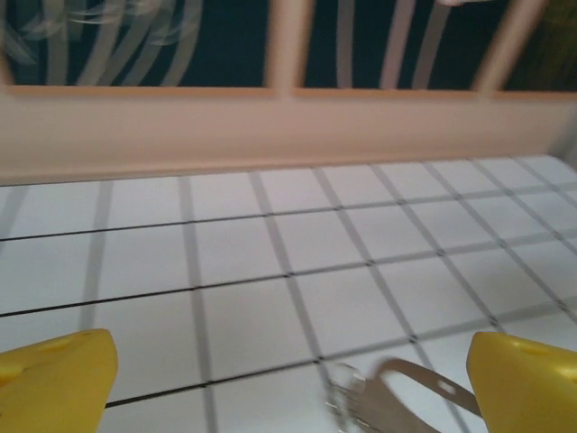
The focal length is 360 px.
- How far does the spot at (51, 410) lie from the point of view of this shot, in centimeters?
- About 7.0 cm.
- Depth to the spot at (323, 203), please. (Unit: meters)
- It's 0.494 m away.
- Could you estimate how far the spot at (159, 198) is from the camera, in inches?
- The spot at (159, 198) sits about 18.2 in away.
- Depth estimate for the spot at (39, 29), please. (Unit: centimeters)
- It's roughly 38.4 cm from the lens.
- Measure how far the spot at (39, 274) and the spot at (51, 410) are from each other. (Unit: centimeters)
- It's about 34.8 cm.
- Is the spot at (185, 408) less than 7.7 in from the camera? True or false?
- False
